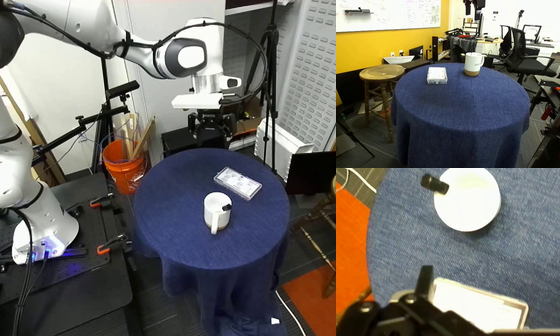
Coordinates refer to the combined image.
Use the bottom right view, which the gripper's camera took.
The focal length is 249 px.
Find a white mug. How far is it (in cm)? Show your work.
Position in the image: (468, 205)
Edge pixels: (442, 173), (491, 221)
Size in pixels = √((491 − 442)² + (221 − 173)²) = 69 px
Actual size ≈ 8.9 cm
Distance = focal length × actual size / size in pixels = 249 × 8.9 / 69 = 32.1 cm
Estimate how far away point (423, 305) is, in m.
0.11
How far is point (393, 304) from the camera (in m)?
0.12
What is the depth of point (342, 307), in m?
1.29
